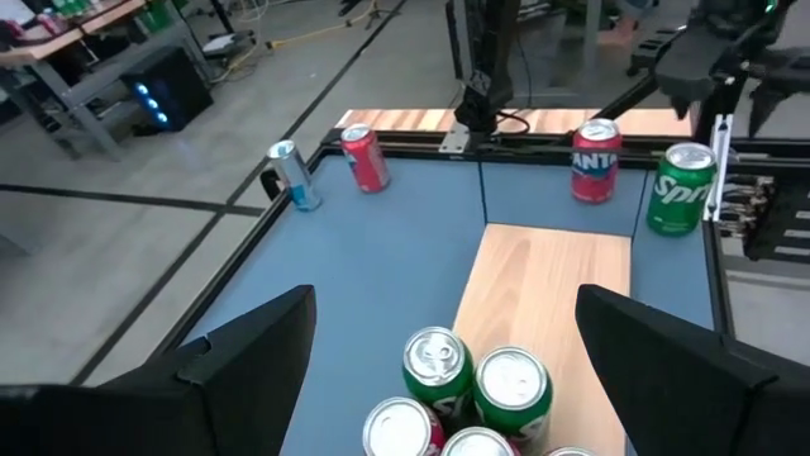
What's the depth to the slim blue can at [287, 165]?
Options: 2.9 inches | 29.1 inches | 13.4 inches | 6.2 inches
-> 29.1 inches
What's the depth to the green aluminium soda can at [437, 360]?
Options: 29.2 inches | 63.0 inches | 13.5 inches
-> 13.5 inches
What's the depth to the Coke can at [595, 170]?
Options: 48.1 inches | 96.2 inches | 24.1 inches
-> 24.1 inches
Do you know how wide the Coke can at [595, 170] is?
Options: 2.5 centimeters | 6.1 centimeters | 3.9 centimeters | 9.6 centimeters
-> 6.1 centimeters
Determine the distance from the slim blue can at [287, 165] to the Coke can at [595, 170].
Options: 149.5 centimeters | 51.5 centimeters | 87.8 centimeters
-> 51.5 centimeters
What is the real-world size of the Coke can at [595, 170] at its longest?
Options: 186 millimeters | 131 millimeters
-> 131 millimeters
